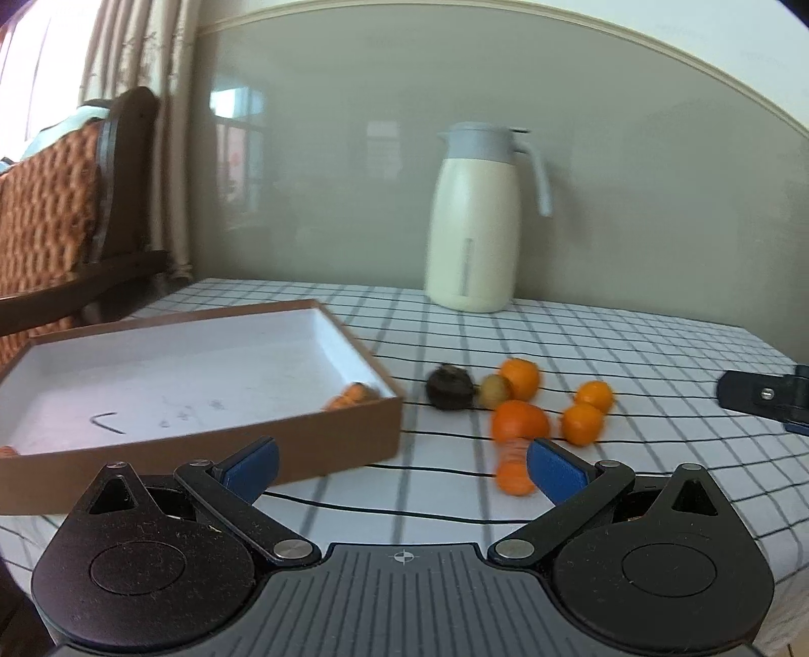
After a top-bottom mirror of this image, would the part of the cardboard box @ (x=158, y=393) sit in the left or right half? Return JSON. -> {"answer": "left"}
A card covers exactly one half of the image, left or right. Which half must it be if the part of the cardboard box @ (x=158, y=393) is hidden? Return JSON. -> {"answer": "left"}
